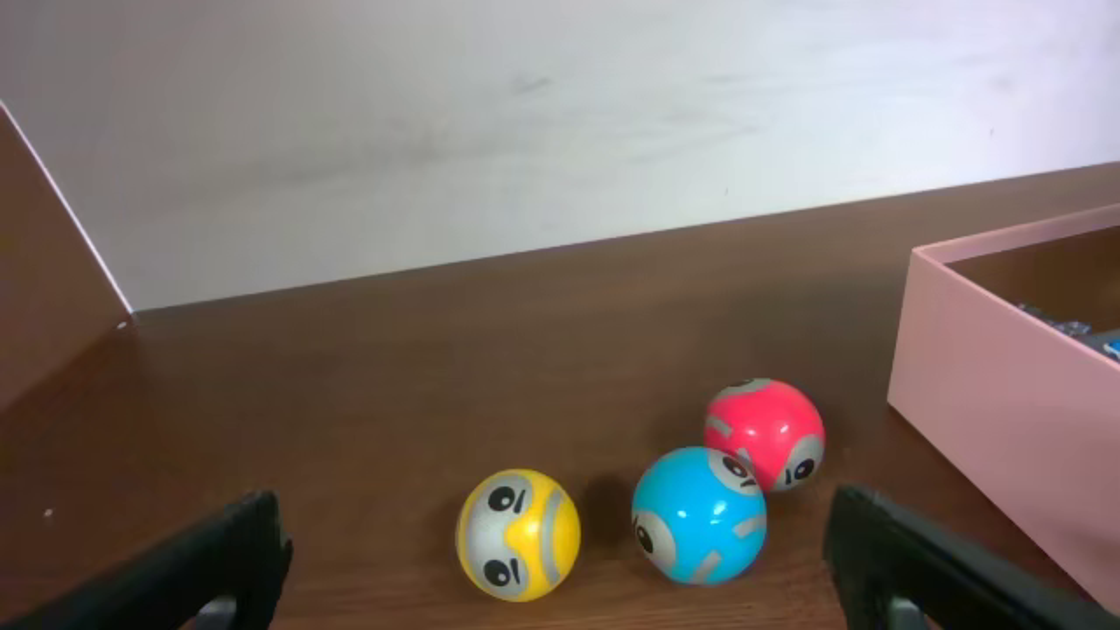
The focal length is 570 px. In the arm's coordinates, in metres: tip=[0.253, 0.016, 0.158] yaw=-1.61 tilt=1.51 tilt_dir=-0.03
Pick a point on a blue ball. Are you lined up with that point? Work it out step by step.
Blue ball: at (697, 510)
Going straight down, the gripper lands: below the image
Error right in the image ≈ 0.038 m
Error up in the image ≈ 0.098 m
Image right, in the arm's axes = (cos(yaw), sin(yaw)) = (cos(-1.61), sin(-1.61)) = (-0.039, -0.999)
Image up, in the arm's axes = (-sin(yaw), cos(yaw)) = (0.999, -0.039)
Move = error right · image right + error up · image up = 0.038 · (-0.039, -0.999) + 0.098 · (0.999, -0.039) = (0.096, -0.042) m
Target = tip + move = (0.253, 0.016) + (0.096, -0.042) = (0.349, -0.026) m
Length of the move = √(0.096² + (-0.042)²) = 0.105 m
Lined up (within 0.02 m)? 0.105 ≥ 0.02, so no
